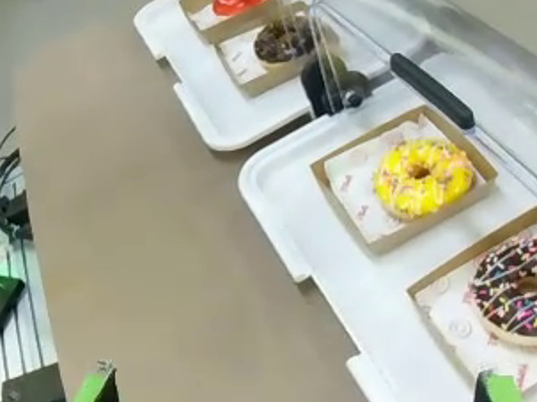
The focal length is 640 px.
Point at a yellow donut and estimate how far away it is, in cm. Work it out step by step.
Position in the image: (426, 176)
Opposite edges: (379, 197), (464, 154)
Size in the image = √((464 − 379)² + (197 − 154)²) = 95 px
Physical size ≈ 9.2 cm
Depth = focal length × physical size ÷ size in the image = 640 × 9.2 ÷ 95 = 62.0 cm
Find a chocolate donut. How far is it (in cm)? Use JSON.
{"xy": [529, 286], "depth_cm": 47.9}
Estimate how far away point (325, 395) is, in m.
0.52
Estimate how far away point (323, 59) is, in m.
0.67
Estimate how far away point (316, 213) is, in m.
0.64
